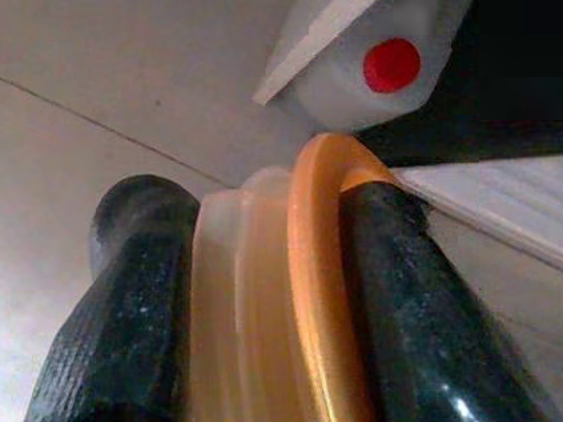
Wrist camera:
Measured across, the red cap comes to five centimetres.
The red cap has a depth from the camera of forty-four centimetres.
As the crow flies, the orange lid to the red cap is forty-one centimetres.
